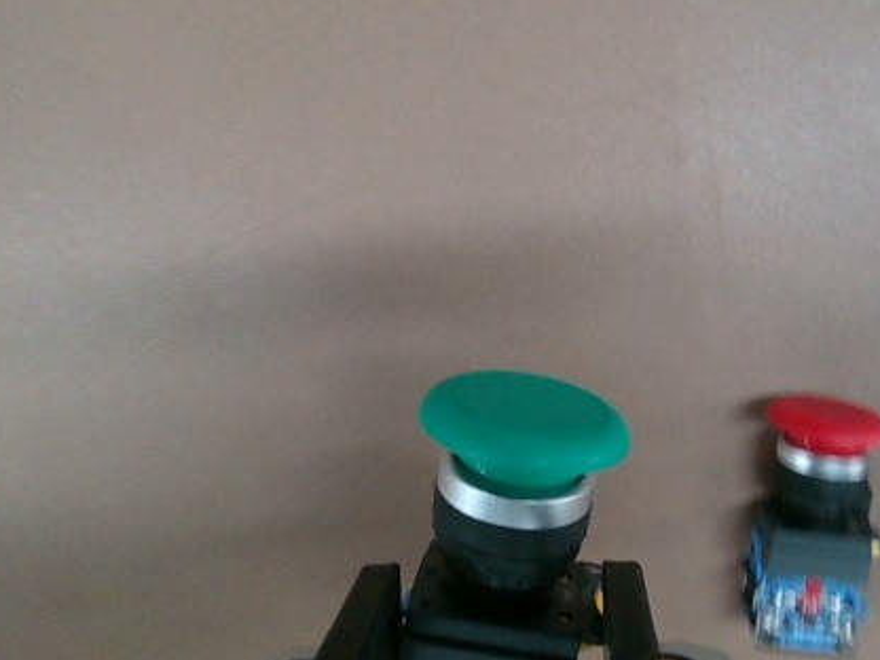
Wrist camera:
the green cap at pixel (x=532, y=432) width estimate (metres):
0.037
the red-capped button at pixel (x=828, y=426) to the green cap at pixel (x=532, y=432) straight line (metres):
0.138
